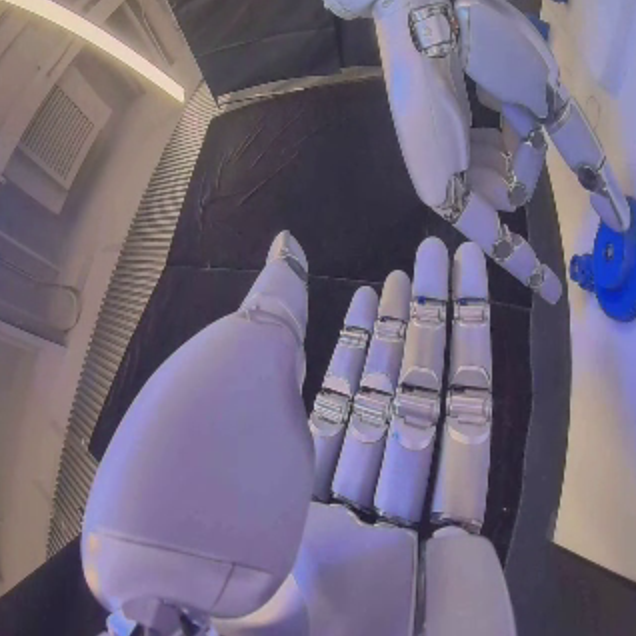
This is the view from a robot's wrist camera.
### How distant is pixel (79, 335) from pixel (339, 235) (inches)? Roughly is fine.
I'd say 64 inches.

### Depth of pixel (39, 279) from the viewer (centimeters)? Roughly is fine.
Looks like 127 centimeters.

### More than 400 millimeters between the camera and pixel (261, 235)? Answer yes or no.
Yes

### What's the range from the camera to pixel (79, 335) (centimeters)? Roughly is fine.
Looks like 125 centimeters.

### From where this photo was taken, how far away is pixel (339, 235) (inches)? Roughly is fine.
The camera is 32 inches from pixel (339, 235).

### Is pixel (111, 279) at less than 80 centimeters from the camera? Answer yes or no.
No

